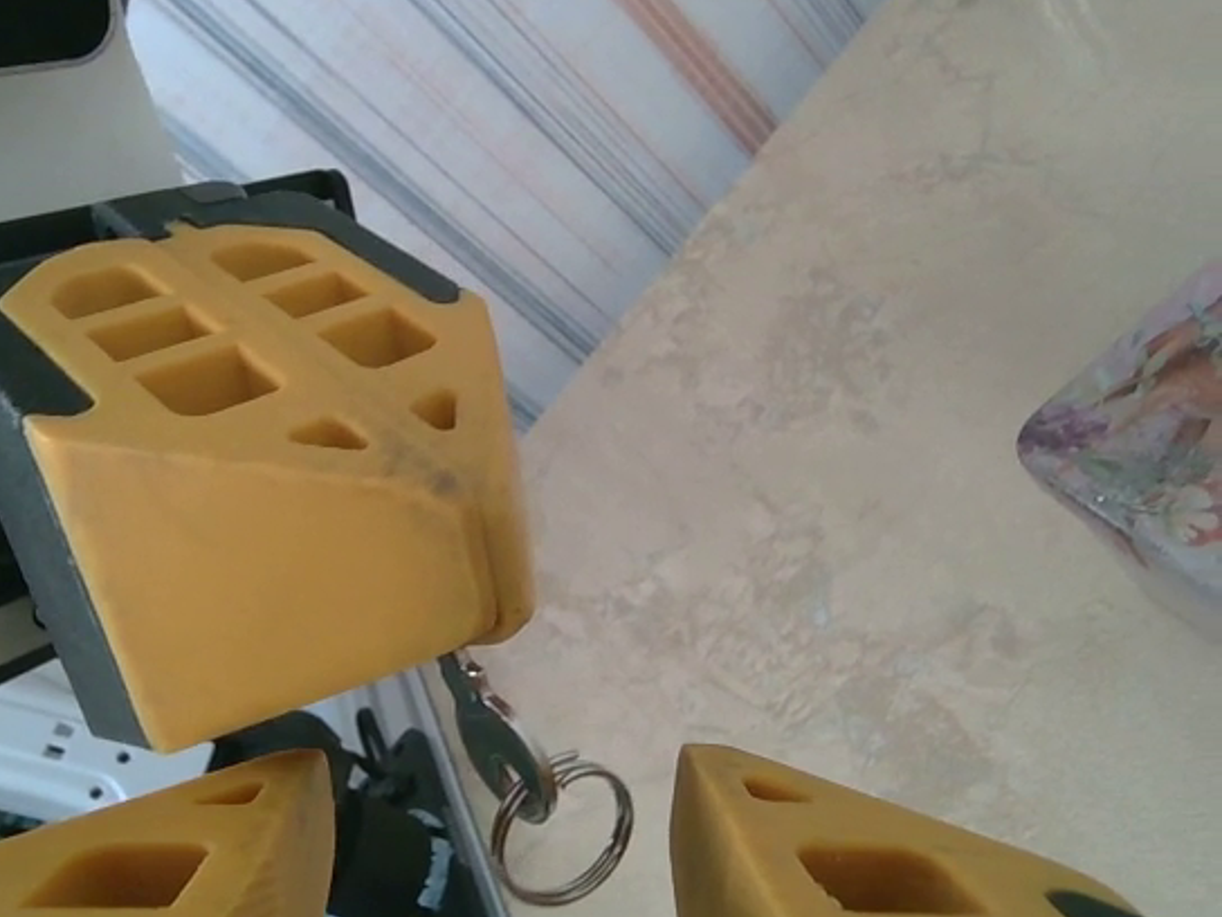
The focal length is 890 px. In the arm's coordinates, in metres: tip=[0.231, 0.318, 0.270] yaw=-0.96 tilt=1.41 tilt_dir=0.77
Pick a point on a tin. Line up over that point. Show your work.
Tin: pixel (1144, 430)
Going straight down, the gripper lands at: (504, 788)
Offset right in the image ≈ 0.081 m
Offset up in the image ≈ 0.142 m
Image right, in the arm's axes = (cos(yaw), sin(yaw)) = (cos(-0.96), sin(-0.96)) = (0.574, -0.819)
Image up, in the arm's axes = (-sin(yaw), cos(yaw)) = (0.819, 0.574)
Move = offset right × image right + offset up × image up = 0.081 × (0.574, -0.819) + 0.142 × (0.819, 0.574) = (0.163, 0.015) m
Target = tip + move = (0.231, 0.318) + (0.163, 0.015) = (0.394, 0.333) m
Length of the move = √(0.163² + 0.015²) = 0.164 m
Already lined up (within 0.02 m)? 0.164 ≥ 0.02, so no
